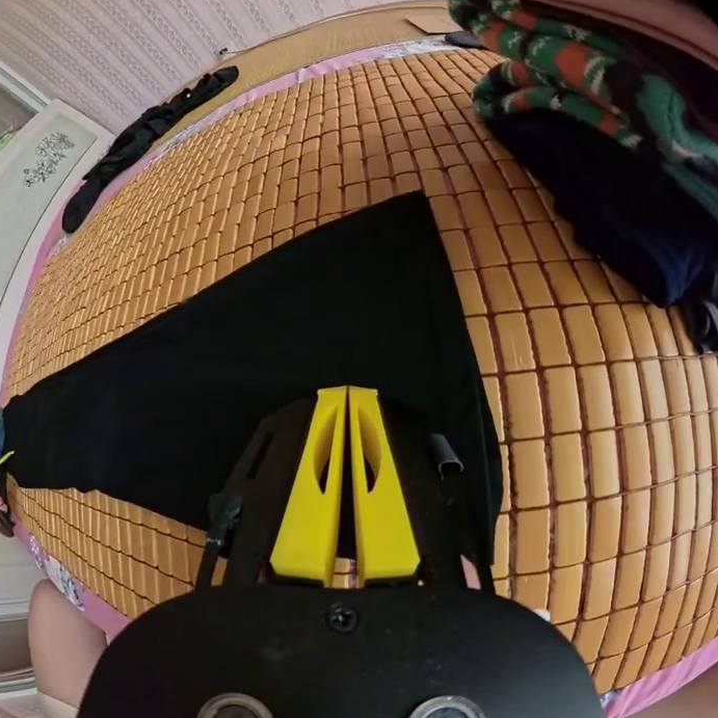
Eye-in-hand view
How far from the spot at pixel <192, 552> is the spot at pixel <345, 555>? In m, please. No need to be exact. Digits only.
0.13
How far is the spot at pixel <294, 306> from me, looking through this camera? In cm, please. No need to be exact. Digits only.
20
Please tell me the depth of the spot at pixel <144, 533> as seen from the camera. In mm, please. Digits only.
183
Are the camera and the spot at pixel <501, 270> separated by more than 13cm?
yes
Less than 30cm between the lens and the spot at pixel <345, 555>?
yes
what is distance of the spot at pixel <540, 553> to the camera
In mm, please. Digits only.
114
